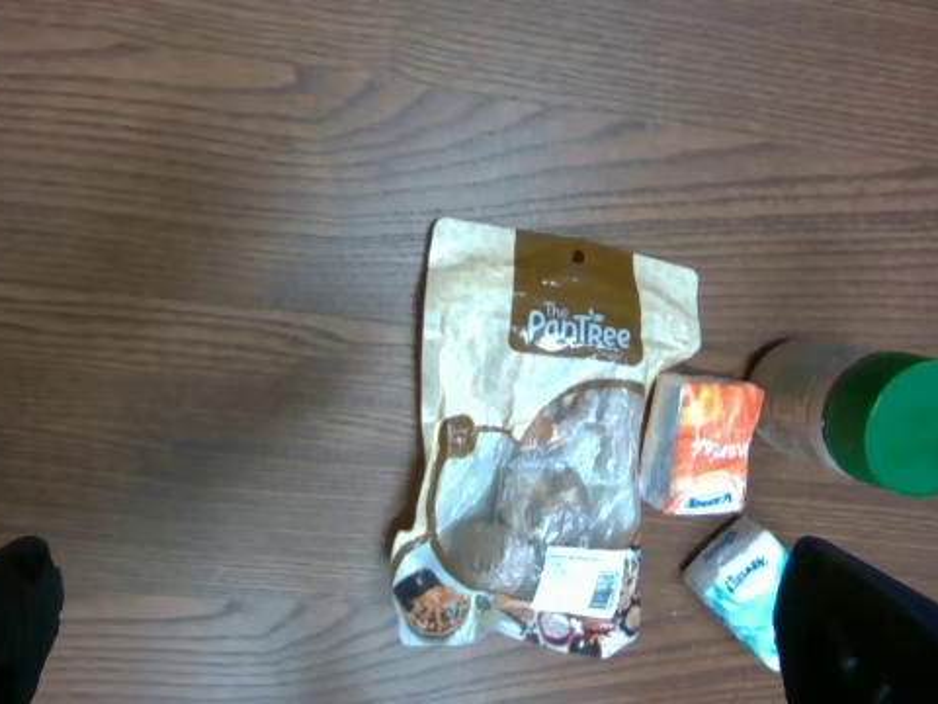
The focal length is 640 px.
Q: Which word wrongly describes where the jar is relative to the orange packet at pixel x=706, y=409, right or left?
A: left
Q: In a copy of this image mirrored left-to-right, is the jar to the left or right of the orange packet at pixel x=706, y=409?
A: left
